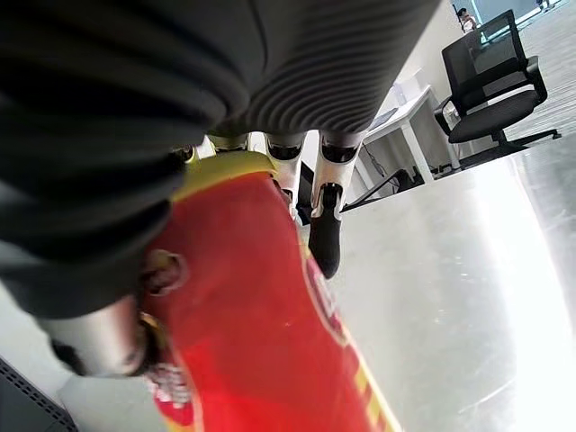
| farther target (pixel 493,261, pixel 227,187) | Pixel 493,261 |
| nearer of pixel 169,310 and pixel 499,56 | Pixel 169,310 |
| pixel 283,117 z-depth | 3.2 in |
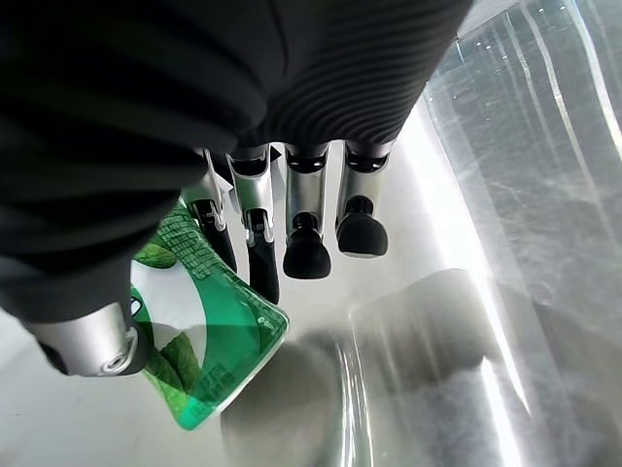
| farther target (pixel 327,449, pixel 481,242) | Pixel 481,242 |
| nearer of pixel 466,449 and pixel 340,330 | Pixel 466,449 |
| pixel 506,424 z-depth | 4.7 in |
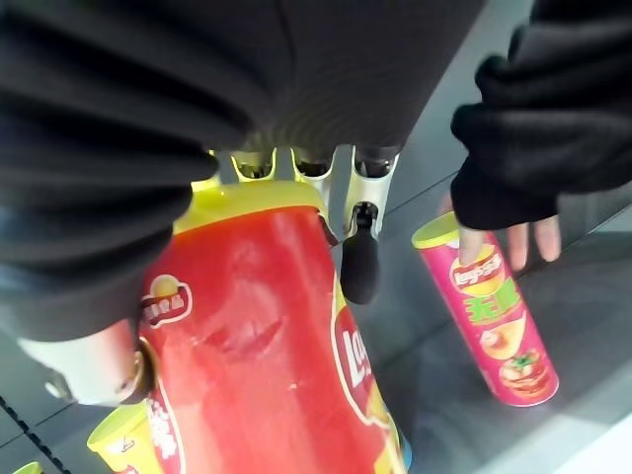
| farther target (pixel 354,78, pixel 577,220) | Pixel 577,220 |
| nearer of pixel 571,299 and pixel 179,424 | Pixel 179,424 |
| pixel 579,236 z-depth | 19.0 in |
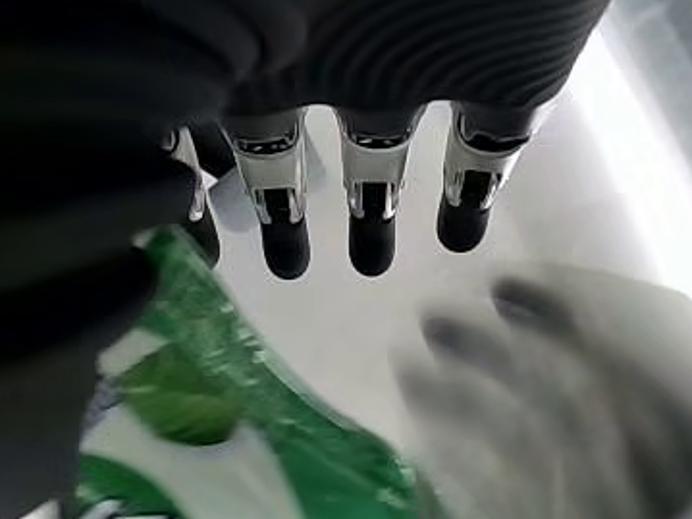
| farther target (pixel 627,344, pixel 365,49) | Pixel 627,344 |
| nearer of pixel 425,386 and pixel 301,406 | Pixel 301,406 |
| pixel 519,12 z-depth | 2.8 in |
